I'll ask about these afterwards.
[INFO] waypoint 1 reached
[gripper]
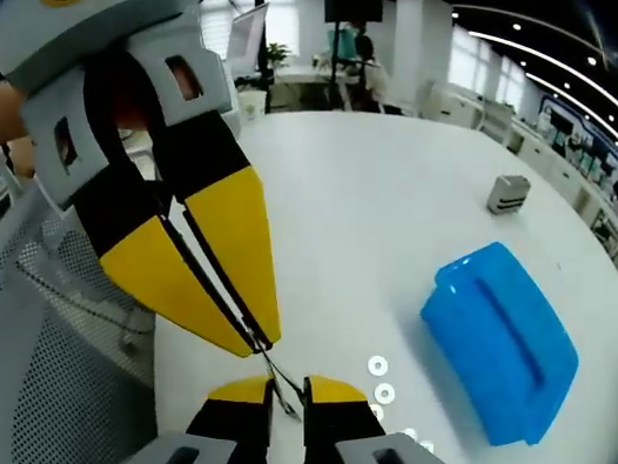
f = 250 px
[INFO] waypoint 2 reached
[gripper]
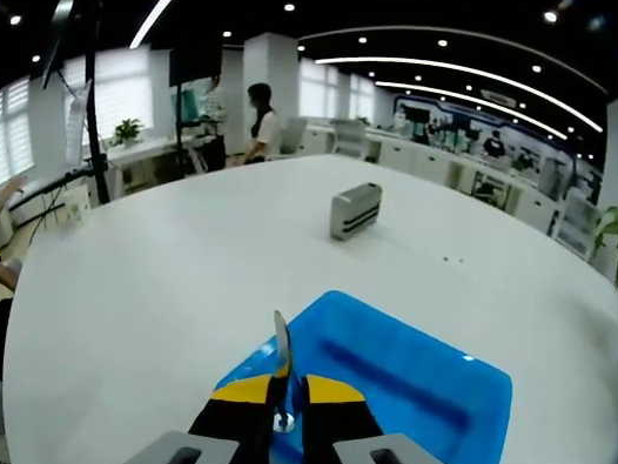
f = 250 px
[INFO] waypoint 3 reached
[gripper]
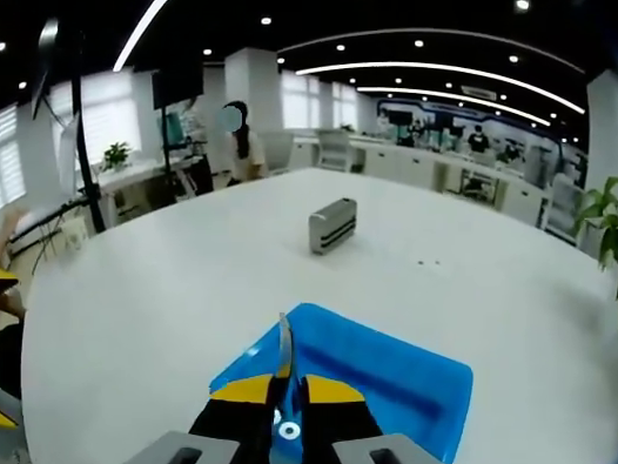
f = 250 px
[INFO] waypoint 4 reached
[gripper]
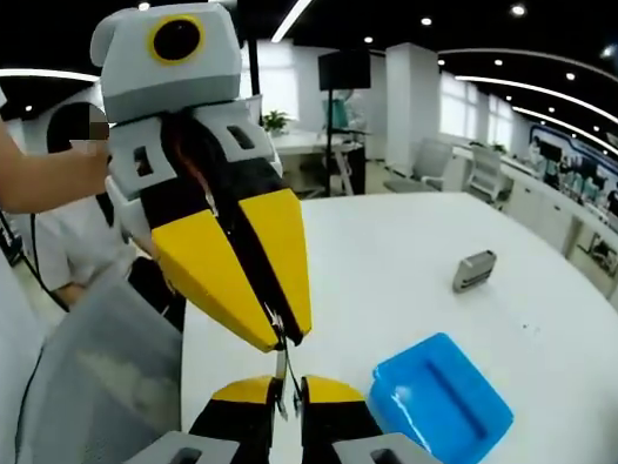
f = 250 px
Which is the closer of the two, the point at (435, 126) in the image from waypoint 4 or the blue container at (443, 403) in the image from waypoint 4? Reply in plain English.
Looking at the point at (435, 126) in the image from waypoint 4 and the blue container at (443, 403) in the image from waypoint 4, what sits nearer the lens is the blue container at (443, 403) in the image from waypoint 4.
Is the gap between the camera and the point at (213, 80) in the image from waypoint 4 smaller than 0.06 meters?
Nope.
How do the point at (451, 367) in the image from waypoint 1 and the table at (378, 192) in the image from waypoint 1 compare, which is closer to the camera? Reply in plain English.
Of the point at (451, 367) in the image from waypoint 1 and the table at (378, 192) in the image from waypoint 1, the shallower in depth is the point at (451, 367) in the image from waypoint 1.
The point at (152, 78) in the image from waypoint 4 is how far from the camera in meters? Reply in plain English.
From the lens, the point at (152, 78) in the image from waypoint 4 is about 0.080 meters away.
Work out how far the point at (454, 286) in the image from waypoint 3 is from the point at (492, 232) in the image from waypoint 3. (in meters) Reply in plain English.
The Euclidean distance from the point at (454, 286) in the image from waypoint 3 to the point at (492, 232) in the image from waypoint 3 measures 0.340 meters.
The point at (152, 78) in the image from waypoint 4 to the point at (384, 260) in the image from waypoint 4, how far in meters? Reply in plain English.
distance from the point at (152, 78) in the image from waypoint 4 to the point at (384, 260) in the image from waypoint 4 is roughly 0.513 meters
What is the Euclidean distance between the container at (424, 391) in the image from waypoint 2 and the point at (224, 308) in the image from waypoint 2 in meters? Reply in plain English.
The distance from the container at (424, 391) in the image from waypoint 2 to the point at (224, 308) in the image from waypoint 2 is 0.202 meters.
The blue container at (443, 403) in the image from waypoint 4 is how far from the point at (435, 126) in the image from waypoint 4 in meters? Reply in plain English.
The blue container at (443, 403) in the image from waypoint 4 lies at a distance from the point at (435, 126) in the image from waypoint 4 of about 4.475 meters.
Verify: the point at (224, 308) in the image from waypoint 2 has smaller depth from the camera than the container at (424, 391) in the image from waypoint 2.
Nope.
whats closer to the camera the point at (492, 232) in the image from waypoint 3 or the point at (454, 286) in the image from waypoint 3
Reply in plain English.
Weighing the point at (492, 232) in the image from waypoint 3 against the point at (454, 286) in the image from waypoint 3 for camera distance, the nearer is the point at (454, 286) in the image from waypoint 3.
